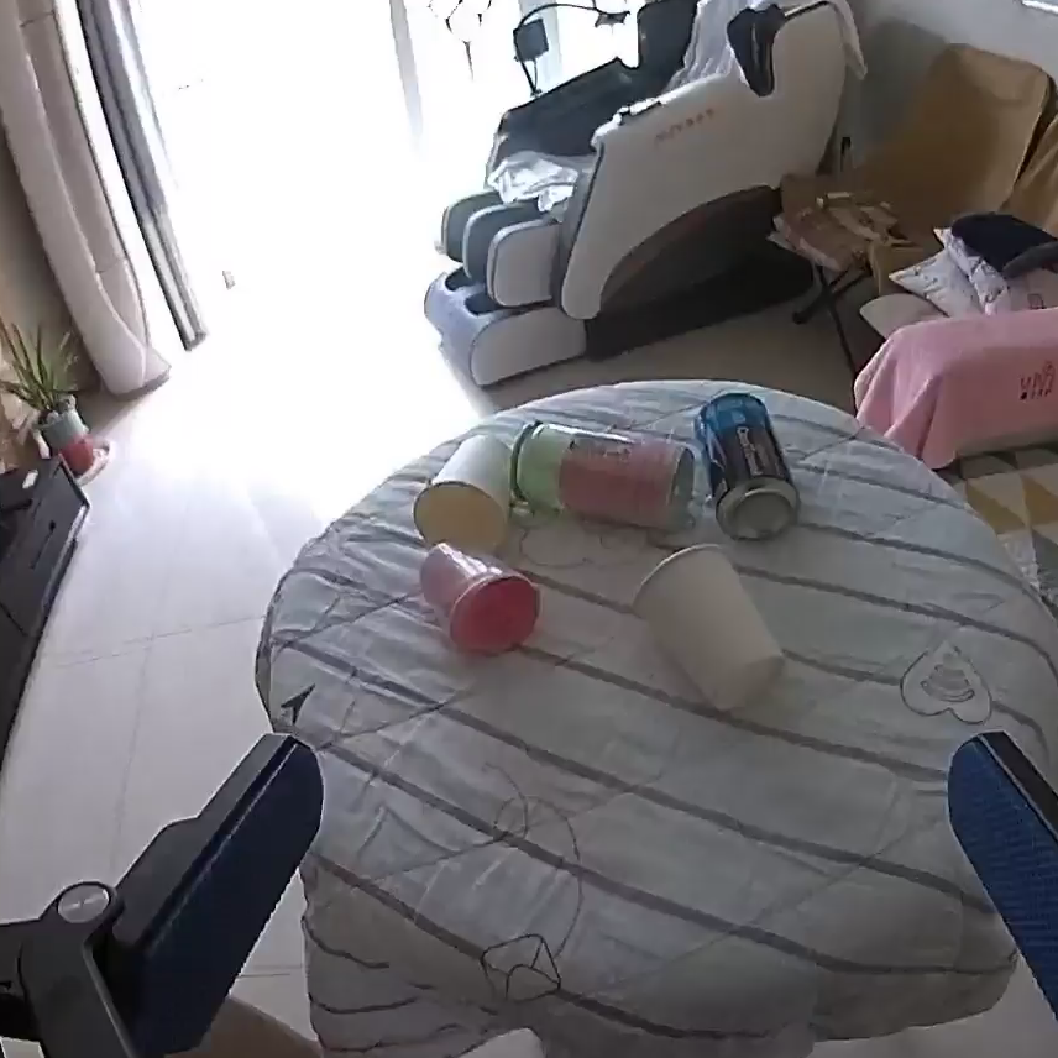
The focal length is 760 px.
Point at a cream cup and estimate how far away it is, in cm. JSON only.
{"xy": [465, 492], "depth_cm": 55.2}
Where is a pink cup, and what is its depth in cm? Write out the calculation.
Location: (478, 598)
Edge pixels: (422, 585), (533, 631)
Span in pixels = √((533 − 422)² + (631 − 585)²) = 120 px
Real span ≈ 8.3 cm
Distance = focal length × real span ÷ span in pixels = 760 × 8.3 ÷ 120 = 52.6 cm
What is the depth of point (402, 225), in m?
2.905
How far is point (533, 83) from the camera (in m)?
2.105
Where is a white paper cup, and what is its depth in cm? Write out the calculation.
Location: (710, 626)
Edge pixels: (664, 560), (755, 698)
Span in pixels = √((755 − 664)² + (698 − 560)²) = 165 px
Real span ≈ 10.4 cm
Distance = focal length × real span ÷ span in pixels = 760 × 10.4 ÷ 165 = 47.9 cm
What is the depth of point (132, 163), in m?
2.082
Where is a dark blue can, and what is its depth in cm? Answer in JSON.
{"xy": [747, 469], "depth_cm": 56.1}
